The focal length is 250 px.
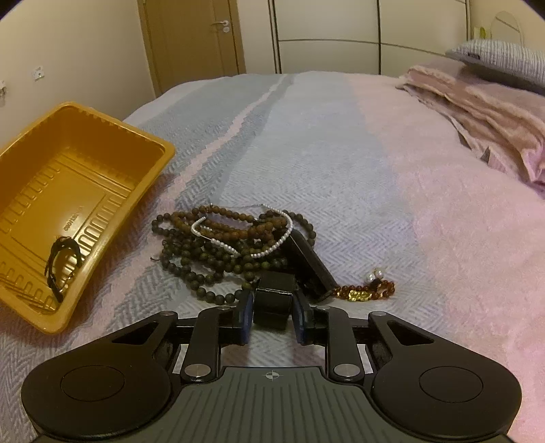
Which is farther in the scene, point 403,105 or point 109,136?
point 403,105

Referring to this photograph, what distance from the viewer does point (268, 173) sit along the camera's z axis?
1.019 ft

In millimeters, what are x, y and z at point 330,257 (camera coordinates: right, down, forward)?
(54, 20, 226)

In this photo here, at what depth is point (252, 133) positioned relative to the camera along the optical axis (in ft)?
1.429

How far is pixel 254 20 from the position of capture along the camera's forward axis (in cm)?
153.8

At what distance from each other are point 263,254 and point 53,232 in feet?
0.857

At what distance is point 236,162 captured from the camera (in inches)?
13.57

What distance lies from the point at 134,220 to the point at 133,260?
6.2 cm

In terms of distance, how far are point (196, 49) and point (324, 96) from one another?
1825 mm

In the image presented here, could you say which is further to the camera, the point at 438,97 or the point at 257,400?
the point at 438,97

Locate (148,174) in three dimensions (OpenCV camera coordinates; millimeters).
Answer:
(-140, -69, 265)

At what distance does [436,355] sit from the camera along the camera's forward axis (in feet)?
0.179

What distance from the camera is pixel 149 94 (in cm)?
194.2

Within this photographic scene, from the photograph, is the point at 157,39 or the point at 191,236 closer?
the point at 191,236

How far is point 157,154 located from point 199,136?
18.1 cm

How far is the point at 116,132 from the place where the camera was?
28.3 centimetres

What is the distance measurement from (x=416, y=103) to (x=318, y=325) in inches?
32.67

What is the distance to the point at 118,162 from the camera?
12.09 inches

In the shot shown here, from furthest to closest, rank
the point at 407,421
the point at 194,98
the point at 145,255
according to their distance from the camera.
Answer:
the point at 194,98, the point at 145,255, the point at 407,421

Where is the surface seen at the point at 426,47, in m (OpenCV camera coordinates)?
(1.360, -1.622, 1.437)

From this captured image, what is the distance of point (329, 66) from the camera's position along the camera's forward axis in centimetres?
179.8

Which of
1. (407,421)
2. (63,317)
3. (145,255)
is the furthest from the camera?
(145,255)

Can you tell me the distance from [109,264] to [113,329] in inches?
3.29
